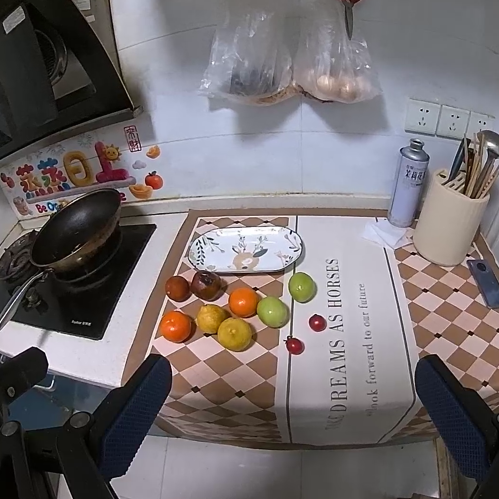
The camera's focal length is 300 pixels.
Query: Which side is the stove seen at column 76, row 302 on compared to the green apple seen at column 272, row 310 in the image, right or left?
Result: Left
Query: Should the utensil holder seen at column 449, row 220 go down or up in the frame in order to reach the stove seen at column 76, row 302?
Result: Down
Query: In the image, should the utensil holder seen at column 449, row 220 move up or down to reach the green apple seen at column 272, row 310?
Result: Down
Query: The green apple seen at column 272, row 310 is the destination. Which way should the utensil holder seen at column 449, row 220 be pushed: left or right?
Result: Left
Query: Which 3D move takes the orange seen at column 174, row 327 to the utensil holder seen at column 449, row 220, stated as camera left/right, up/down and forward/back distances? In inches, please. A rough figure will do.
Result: Right by 23 in, up by 9 in and forward by 2 in
